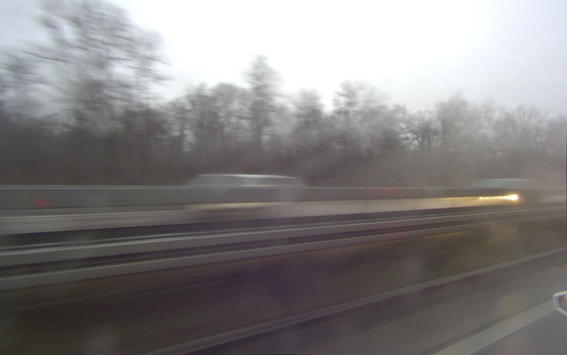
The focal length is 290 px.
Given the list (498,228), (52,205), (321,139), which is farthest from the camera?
(321,139)

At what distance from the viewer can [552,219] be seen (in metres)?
8.41

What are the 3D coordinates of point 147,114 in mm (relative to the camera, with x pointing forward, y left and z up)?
(38333, 18205, 8228)

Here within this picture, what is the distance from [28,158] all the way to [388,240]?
17.0 feet

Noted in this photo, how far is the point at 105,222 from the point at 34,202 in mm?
751

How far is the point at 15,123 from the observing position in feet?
129

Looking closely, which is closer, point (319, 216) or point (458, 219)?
point (319, 216)

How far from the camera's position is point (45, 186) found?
276 centimetres

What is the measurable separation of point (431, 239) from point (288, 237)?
12.3 feet

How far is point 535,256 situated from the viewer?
5710 millimetres

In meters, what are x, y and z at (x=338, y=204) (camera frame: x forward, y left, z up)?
(4.63, -0.84, -0.37)

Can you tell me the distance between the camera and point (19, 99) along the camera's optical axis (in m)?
39.1

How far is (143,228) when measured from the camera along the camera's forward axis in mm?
3628

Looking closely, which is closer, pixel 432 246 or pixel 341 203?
pixel 341 203

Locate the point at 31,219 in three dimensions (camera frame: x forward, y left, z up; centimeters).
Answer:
(269, 235, -36)

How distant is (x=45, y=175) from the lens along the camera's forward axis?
275 cm

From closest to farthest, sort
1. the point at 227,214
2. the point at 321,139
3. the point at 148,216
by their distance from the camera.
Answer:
the point at 148,216 → the point at 227,214 → the point at 321,139

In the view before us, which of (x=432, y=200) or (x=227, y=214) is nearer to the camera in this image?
(x=227, y=214)

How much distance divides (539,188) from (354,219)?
710cm

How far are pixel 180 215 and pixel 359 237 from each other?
2.56 m

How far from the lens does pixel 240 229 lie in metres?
3.80

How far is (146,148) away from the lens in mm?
38208

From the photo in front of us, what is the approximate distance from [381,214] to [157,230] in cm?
413
